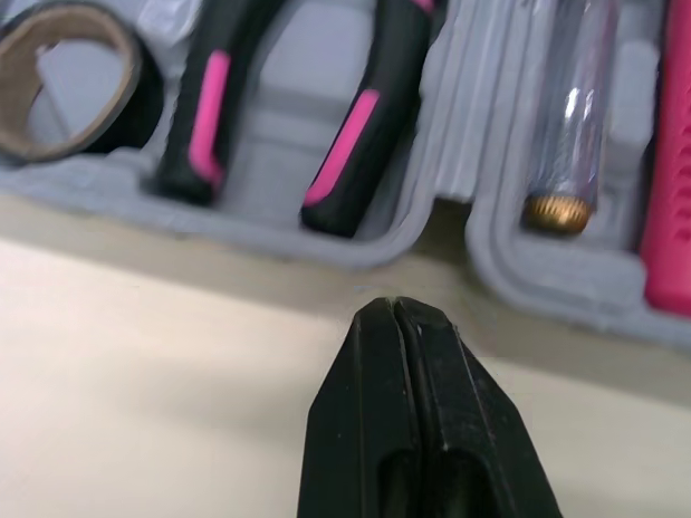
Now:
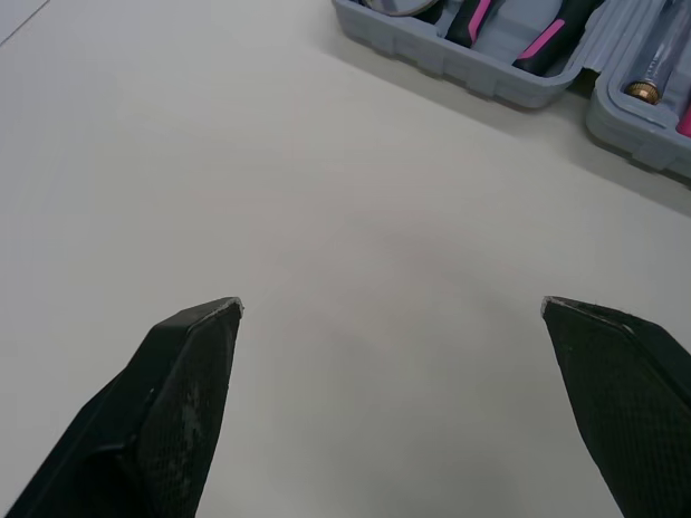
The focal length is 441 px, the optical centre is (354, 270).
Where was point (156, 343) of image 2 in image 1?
on the gripper
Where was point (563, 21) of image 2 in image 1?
[375, 94]
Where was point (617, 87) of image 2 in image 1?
[512, 229]
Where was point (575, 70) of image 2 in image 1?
[421, 212]
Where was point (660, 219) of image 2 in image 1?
[645, 439]
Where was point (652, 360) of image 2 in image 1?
on the gripper
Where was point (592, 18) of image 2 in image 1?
[431, 65]
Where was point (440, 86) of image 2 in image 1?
[187, 273]
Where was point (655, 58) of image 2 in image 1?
[567, 123]
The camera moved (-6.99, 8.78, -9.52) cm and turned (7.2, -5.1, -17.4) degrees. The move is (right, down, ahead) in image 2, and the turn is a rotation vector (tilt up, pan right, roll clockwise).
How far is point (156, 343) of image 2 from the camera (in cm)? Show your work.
In image 1: it moves with the camera, so can't triangulate
Depth ~ 6.9 cm
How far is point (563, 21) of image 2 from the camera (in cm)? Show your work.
In image 1: (375, 94)
Lens distortion: small
Corrected for the turn = (375, 94) rotated by (-7.2, 5.1, 17.4) degrees = (455, 172)
Disparity in y = 172 - 21 = 151 px
Pixels from centre = 172 - 270 = -98 px
Depth = (focal length * move down - pixels from centre * move ahead) / disparity = (441 * 8.78 - (-98) * (-9.52)) / 151 = (3871.98 - 932.96) / 151 = 2939.02 / 151 = 19.5 cm
